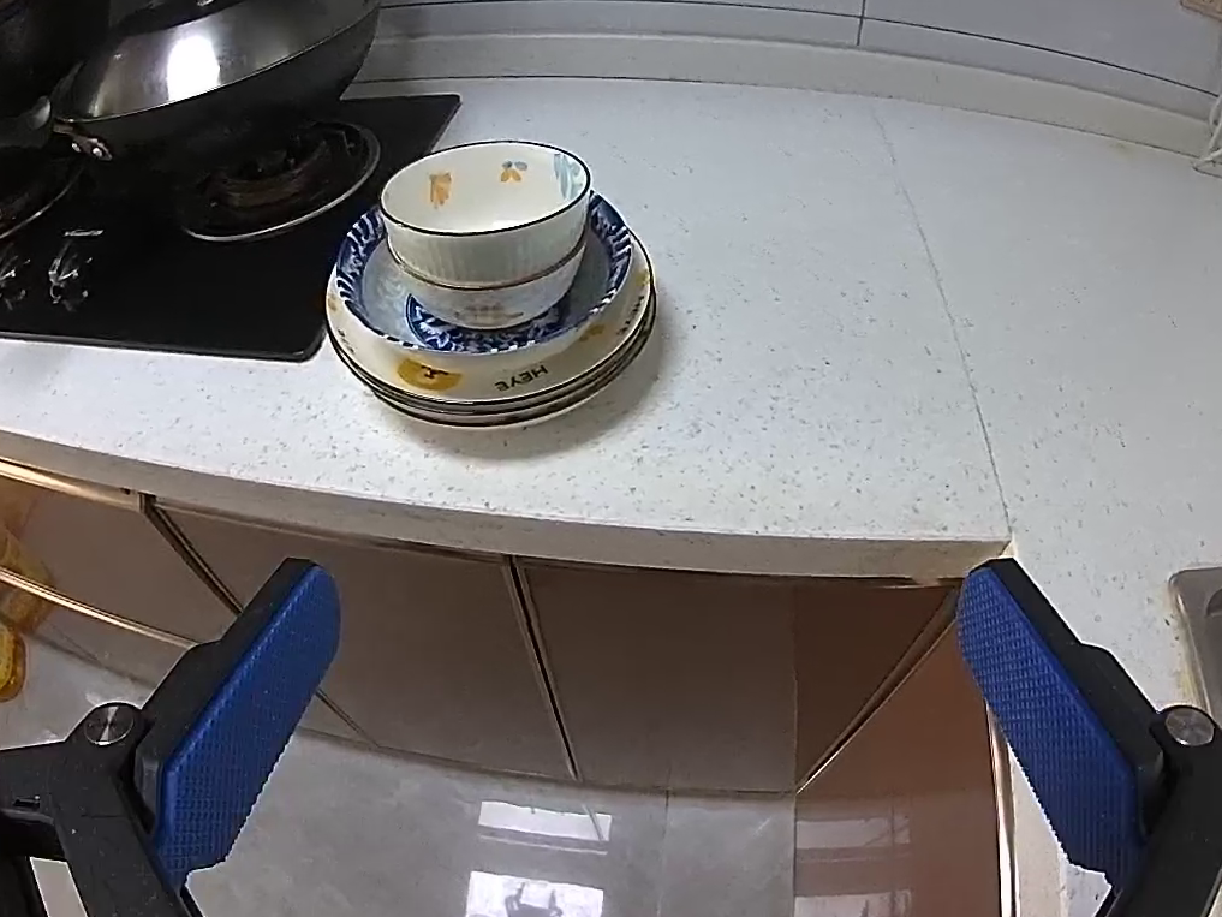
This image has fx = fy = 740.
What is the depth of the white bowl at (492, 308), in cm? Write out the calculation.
Real size ≈ 8.3 cm
Opposite edges: (410, 291), (572, 281)
Size in pixels = √((572 − 410)² + (291 − 281)²) = 162 px
Depth = focal length × real size ÷ size in pixels = 740 × 8.3 ÷ 162 = 37.9 cm
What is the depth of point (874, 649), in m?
0.478
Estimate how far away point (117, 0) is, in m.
0.689
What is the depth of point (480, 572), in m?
0.442
